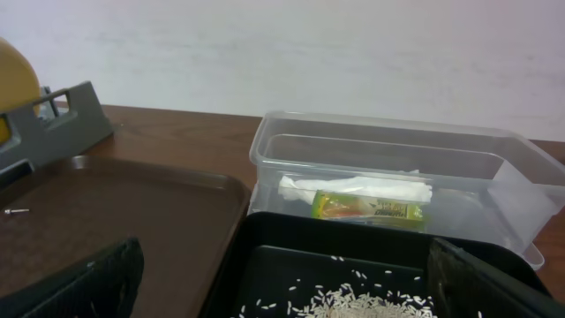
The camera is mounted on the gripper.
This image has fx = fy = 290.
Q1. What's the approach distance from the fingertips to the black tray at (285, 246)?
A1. approx. 17.2 cm

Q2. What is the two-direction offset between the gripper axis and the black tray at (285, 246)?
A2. right 0.5 cm, then down 14.5 cm

